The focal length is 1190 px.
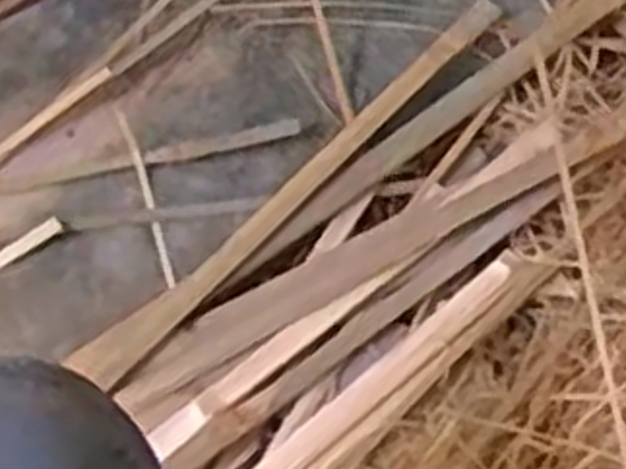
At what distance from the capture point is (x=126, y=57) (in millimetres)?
1010

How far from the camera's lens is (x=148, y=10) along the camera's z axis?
1.018 m

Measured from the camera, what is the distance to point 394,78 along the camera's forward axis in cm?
95.1

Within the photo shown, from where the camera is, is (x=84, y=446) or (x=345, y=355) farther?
(x=345, y=355)

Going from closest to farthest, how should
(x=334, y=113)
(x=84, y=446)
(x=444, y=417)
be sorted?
(x=84, y=446) < (x=444, y=417) < (x=334, y=113)

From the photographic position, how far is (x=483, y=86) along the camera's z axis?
961 millimetres

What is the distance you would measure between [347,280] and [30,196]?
0.254 m

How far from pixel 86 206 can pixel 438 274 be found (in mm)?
271

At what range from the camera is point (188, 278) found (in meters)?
0.910

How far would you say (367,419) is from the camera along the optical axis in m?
0.865

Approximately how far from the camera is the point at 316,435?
86.9 centimetres

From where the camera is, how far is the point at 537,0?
38.56 inches

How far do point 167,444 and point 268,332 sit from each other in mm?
105

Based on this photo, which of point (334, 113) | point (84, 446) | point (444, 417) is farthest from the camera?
point (334, 113)

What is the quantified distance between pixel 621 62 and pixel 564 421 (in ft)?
1.093

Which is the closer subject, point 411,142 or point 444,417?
point 444,417

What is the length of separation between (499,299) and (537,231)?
0.223 feet

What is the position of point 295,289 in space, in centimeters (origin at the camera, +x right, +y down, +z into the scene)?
(-1.2, 4.1, 90.7)

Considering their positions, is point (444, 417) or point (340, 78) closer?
point (444, 417)

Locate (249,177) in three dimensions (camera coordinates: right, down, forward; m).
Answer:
(-0.049, -0.045, 0.942)

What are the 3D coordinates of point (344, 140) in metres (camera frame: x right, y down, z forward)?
(0.025, -0.074, 0.942)

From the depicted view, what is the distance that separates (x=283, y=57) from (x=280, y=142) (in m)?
0.081

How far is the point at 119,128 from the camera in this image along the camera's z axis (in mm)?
975
